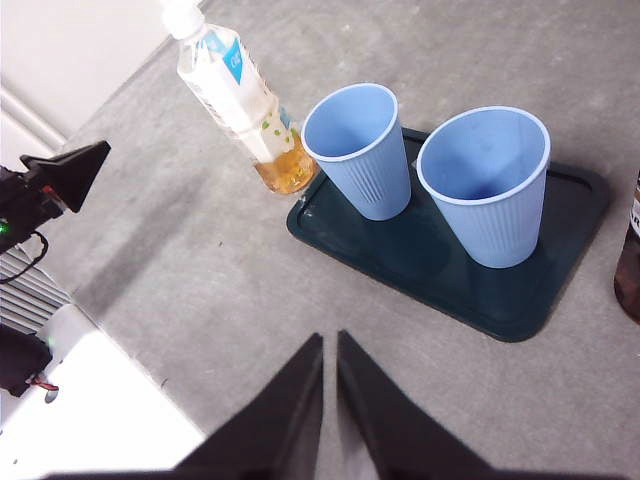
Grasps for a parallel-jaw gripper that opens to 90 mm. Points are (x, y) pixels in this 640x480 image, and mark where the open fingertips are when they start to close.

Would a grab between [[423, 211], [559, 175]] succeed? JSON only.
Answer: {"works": true}

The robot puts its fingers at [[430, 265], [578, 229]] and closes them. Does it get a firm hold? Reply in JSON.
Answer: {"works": false, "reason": "slips"}

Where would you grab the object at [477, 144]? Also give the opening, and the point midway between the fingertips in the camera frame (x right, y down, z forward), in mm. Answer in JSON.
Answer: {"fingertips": [[420, 193], [553, 160]], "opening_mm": 90, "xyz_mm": [110, -43, 320]}

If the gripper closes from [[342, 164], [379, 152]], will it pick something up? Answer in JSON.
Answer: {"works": false, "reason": "too_narrow"}

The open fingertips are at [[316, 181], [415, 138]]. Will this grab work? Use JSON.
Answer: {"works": true}

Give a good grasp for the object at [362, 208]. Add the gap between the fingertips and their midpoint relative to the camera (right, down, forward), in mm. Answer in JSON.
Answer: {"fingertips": [[313, 173], [413, 134]], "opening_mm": 90, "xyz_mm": [29, -71, 379]}

